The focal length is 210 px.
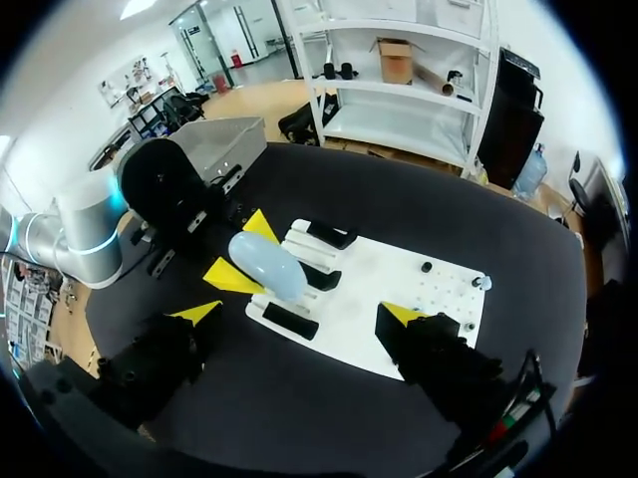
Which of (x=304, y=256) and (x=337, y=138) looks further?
(x=337, y=138)

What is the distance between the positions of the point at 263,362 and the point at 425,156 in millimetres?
1631

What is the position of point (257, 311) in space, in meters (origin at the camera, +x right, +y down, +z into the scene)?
(-0.063, 0.102, 0.253)

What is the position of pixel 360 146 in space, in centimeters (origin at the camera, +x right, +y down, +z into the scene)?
(40.3, -64.4, 146.2)

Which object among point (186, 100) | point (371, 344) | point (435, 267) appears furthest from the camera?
point (186, 100)

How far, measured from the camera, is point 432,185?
0.31 m

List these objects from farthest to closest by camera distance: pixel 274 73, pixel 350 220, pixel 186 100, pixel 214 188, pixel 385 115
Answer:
pixel 274 73, pixel 186 100, pixel 385 115, pixel 350 220, pixel 214 188

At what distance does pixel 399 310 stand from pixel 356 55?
1761 millimetres

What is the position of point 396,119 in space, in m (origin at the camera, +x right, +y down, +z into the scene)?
(0.718, -0.903, 1.411)

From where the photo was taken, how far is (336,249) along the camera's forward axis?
279 mm

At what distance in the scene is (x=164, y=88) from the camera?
8.770 feet

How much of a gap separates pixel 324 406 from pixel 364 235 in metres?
0.23

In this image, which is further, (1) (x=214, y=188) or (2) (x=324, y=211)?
(2) (x=324, y=211)

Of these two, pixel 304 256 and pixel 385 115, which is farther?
pixel 385 115

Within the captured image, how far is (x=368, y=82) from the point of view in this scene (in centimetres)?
98.9

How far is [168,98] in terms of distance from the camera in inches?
68.21

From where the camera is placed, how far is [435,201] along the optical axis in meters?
0.29

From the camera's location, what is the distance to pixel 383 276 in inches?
9.69

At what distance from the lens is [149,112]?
223.5 cm

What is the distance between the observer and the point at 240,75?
10.200 ft

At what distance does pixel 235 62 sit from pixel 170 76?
133.0cm

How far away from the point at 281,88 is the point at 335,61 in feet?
5.72

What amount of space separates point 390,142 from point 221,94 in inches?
145.46
